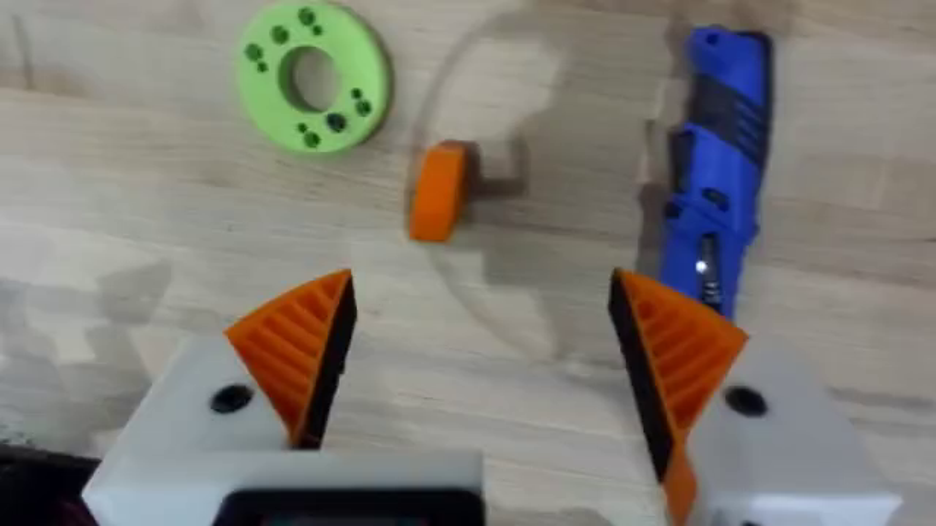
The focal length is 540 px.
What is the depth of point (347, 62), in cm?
30.7
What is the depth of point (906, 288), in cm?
34.3
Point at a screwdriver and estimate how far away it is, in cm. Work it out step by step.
Location: (717, 162)
Edges: (670, 164), (762, 178)
Span in the image = √((762 − 670)² + (178 − 164)²) = 93 px
Physical span ≈ 4.9 cm
Distance from the camera = focal length × physical span / span in the image = 540 × 4.9 / 93 = 28.5 cm
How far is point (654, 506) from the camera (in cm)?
40.9
